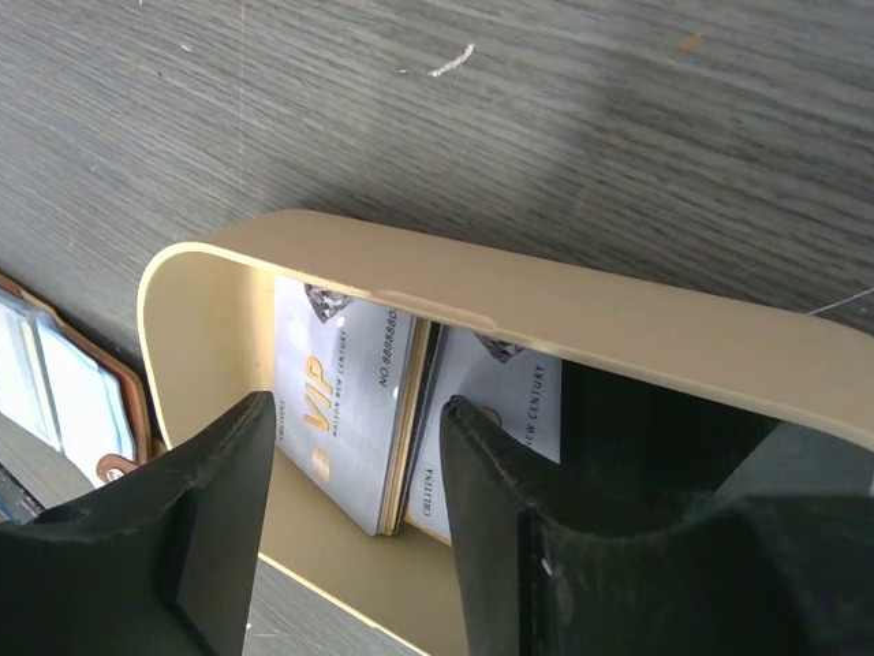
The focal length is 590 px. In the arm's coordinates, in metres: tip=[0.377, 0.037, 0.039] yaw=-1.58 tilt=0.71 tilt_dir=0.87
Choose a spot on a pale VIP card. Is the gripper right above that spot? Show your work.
Pale VIP card: pixel (507, 376)
Where the gripper would land: (378, 387)
Offset right in the image ~ 0.034 m
Offset up in the image ~ 0.014 m
Image right, in the arm's axes = (cos(yaw), sin(yaw)) = (cos(-1.58), sin(-1.58)) = (-0.009, -1.000)
Image up, in the arm's axes = (-sin(yaw), cos(yaw)) = (1.000, -0.009)
Move = offset right * image right + offset up * image up = 0.034 * (-0.009, -1.000) + 0.014 * (1.000, -0.009) = (0.014, -0.034) m
Goal = tip + move = (0.377, 0.037) + (0.014, -0.034) = (0.391, 0.003) m
Distance to move = sqrt(0.014**2 + (-0.034)**2) = 0.037 m
Lined up (within 0.02 m)? 0.037 >= 0.02, so no
